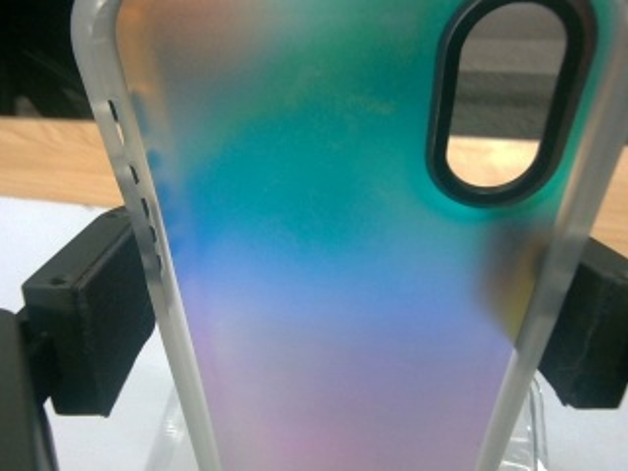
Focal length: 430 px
camera-to-surface at 146,430 distance: 192 mm
measured depth of the surface at 142,381: 205 mm
the surface at 65,134 camera depth: 367 mm
the surface at 77,201/the surface at 48,95 farther from lens: the surface at 48,95
